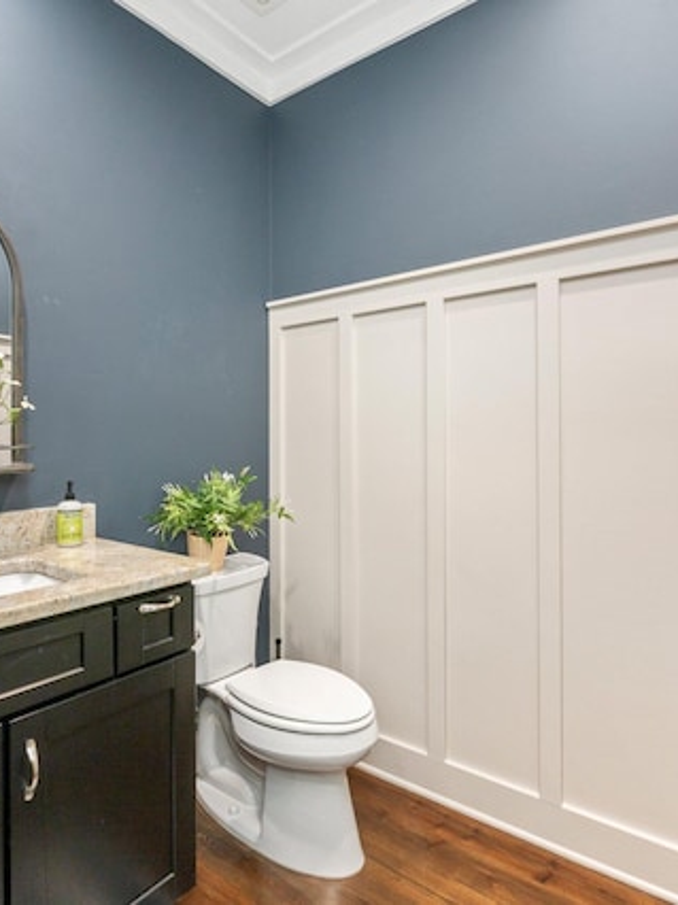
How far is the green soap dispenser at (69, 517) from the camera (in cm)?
187.4
